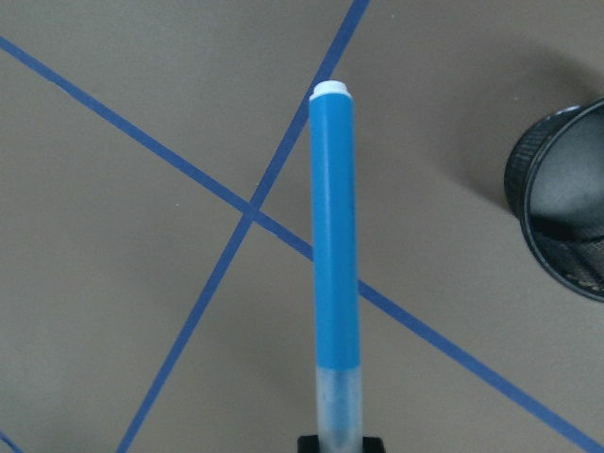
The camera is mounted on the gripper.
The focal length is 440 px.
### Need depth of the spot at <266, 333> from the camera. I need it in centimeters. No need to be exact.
36

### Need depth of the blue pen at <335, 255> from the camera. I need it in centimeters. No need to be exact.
14

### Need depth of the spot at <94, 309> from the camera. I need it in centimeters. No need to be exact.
42

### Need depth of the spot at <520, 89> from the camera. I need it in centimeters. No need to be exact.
27

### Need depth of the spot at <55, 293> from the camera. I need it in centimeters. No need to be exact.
43

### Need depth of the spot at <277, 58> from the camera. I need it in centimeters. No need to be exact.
31

